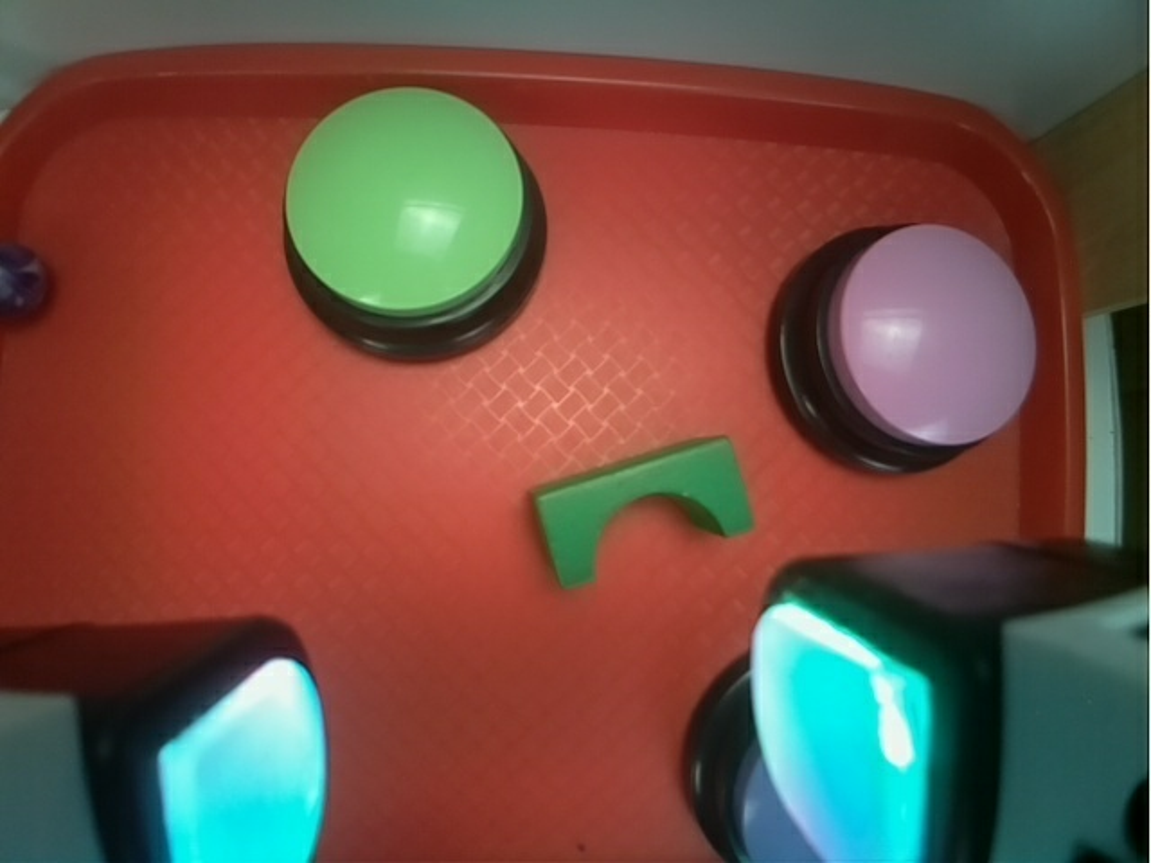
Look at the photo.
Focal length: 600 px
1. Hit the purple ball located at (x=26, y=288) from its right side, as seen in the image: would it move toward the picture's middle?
no
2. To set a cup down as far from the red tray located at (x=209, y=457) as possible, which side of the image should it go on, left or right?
right
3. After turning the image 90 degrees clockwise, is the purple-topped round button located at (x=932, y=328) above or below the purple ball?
below
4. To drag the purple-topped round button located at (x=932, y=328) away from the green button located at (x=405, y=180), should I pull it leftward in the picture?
no
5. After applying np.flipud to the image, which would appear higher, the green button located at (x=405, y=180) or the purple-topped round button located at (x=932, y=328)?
the purple-topped round button
